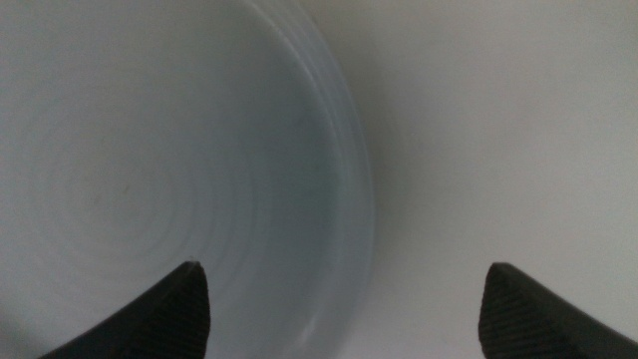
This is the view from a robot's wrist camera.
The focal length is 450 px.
Prompt: What's the sideways correction so the jaws line up with the grey bowl at (150, 179), in m? Return JSON. Use signs: + is right.
Response: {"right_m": -0.071}

Prompt: How far does the arm still need to advance before the fingertips are even with the grey bowl at (150, 179), in m? Return JSON.
Response: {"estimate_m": 0.060}

